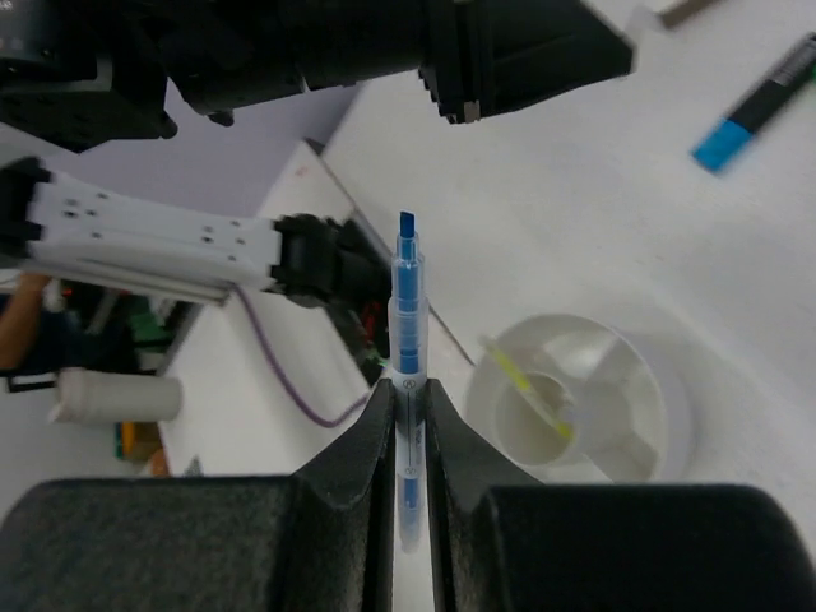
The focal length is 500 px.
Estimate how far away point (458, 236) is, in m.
0.55
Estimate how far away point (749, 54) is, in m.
0.38
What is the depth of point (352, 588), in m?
0.06
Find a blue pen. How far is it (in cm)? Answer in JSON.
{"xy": [409, 302], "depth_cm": 12.4}
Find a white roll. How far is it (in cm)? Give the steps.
Position in the image: (89, 395)
Edges: (115, 423), (118, 374)
Size in the image = √((118 - 115)² + (423 - 374)²) = 49 px
Real size ≈ 8.1 cm
Depth = focal length × real size / size in the image = 500 × 8.1 / 49 = 82.7 cm
